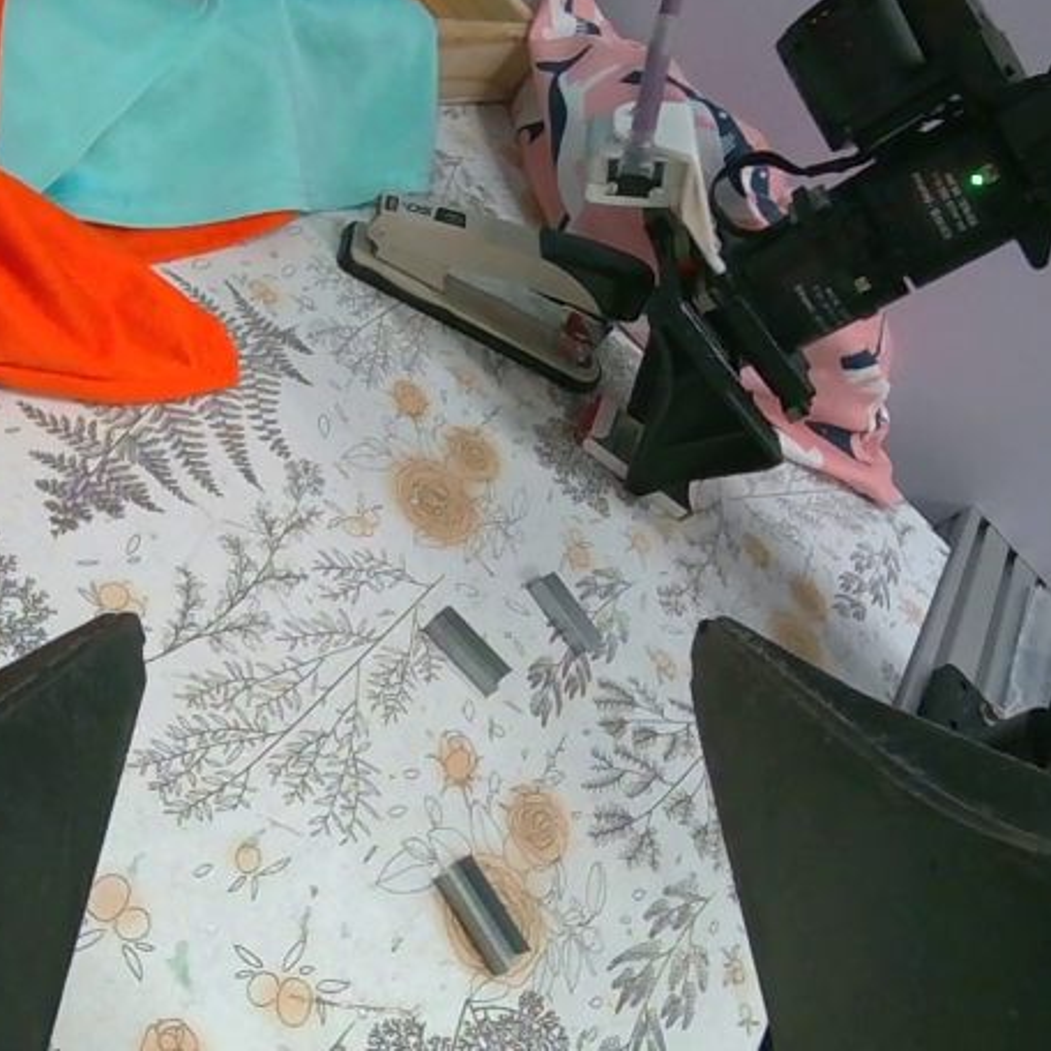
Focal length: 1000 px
The distance between the camera and the stapler near column 533, row 289 comes out to 49.5 centimeters.
The stapler near column 533, row 289 is roughly 5.9 centimeters across.
